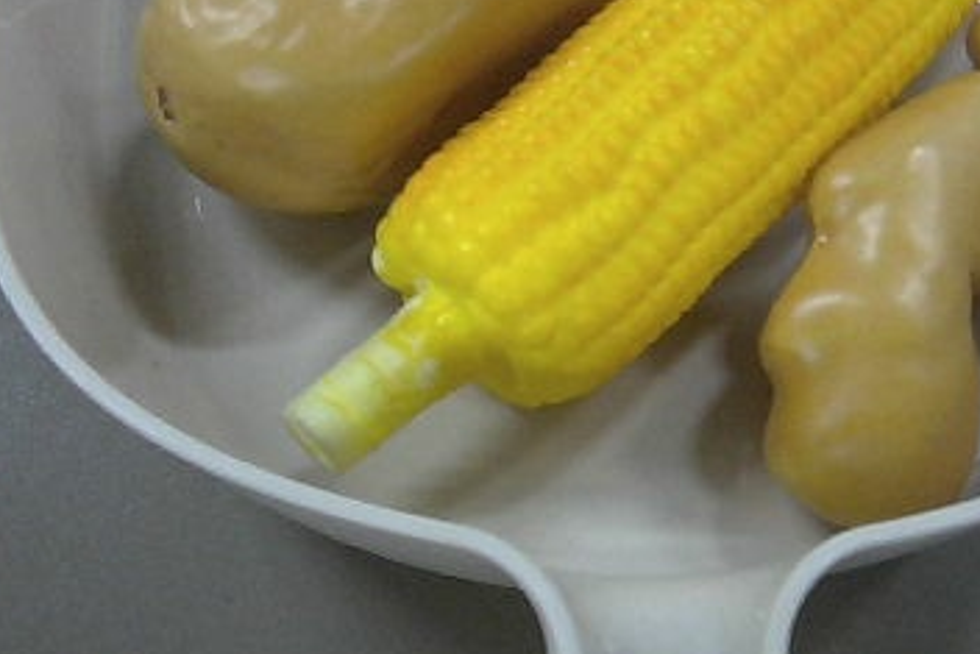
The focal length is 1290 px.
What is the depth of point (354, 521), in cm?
17.1
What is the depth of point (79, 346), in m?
0.203
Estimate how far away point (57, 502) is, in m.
0.251
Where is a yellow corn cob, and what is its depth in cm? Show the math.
Pixel: (563, 232)
Edge pixels: (616, 2), (789, 202)
Apparent span = sqrt((789 - 616)^2 + (202 - 2)^2) = 264 px
Real span ≈ 4.5 cm
Depth = focal length * real span / apparent span = 1290 * 4.5 / 264 = 22.0 cm
